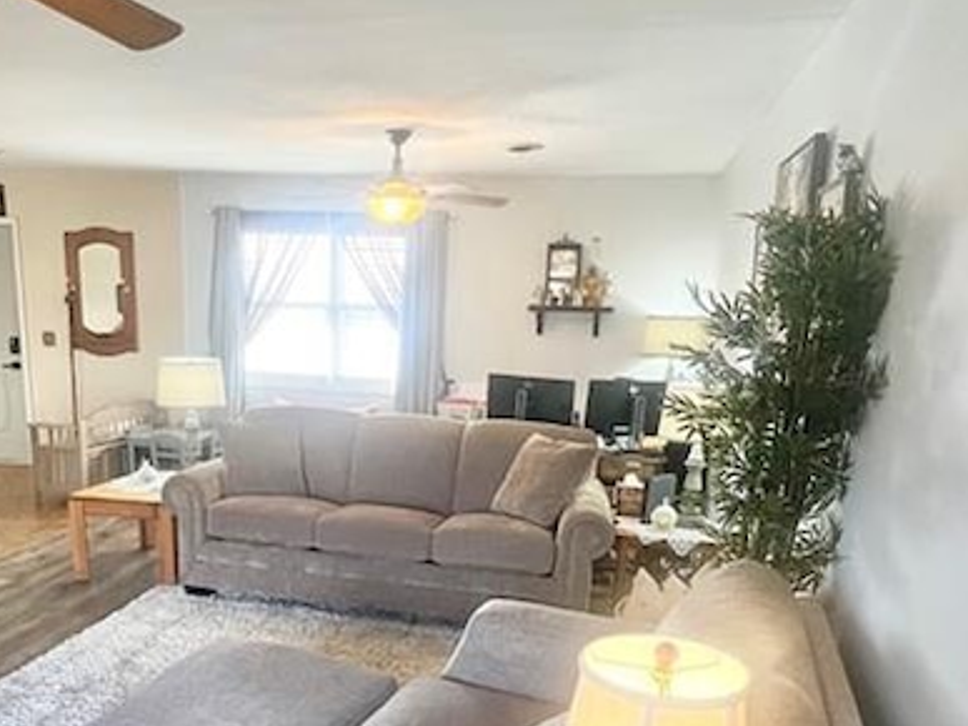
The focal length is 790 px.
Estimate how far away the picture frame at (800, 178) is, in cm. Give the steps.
Edge pixels: (817, 132), (802, 214)
Actual span ≈ 28.7 cm
Span in the image = √((817 − 802)² + (214 − 132)²) = 83 px
Distance = focal length × actual span ÷ span in the image = 790 × 28.7 ÷ 83 = 273.2 cm
